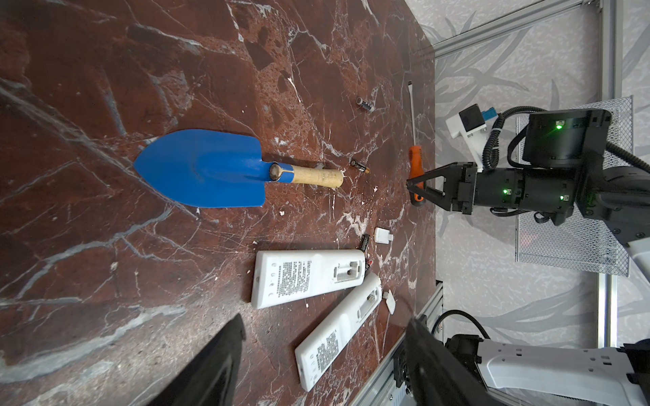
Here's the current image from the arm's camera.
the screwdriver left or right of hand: Right.
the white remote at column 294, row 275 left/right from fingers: Left 0.028 meters.
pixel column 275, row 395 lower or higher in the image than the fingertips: Lower.
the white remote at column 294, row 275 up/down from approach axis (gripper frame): Down 0.083 meters.
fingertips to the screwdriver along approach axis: 0.330 meters.
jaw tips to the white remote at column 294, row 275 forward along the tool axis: 0.120 meters.
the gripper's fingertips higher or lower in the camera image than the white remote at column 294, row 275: Lower.
